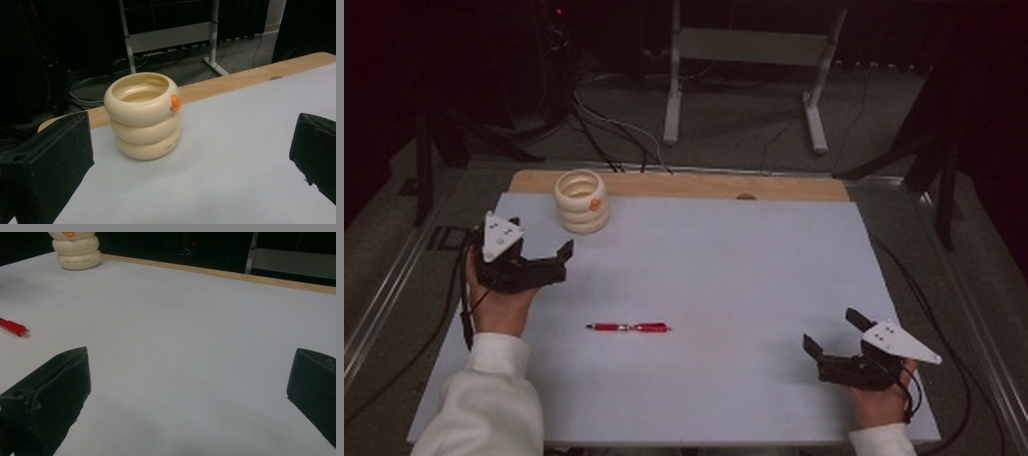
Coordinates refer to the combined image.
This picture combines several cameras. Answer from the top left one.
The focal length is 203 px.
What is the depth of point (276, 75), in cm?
51.6
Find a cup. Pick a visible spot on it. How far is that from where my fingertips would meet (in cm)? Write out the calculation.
Where the fingertips would meet: pixel (189, 125), depth ~ 11.4 cm
Cup: pixel (143, 114), depth ~ 24.7 cm
Ahead = object depth - fingertip depth = 24.7 - 11.4 = 13.3 cm
Right of the fingertips ~ -4.4 cm
Down from the fingertips ~ -0.5 cm
Straight-line distance = sqrt(ahead**2 + right**2 + down**2) = sqrt(13.3**2 + (-4.4)**2 + (-0.5)**2) = 14.0 cm
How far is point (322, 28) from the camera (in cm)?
110.4
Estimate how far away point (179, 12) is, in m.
1.783
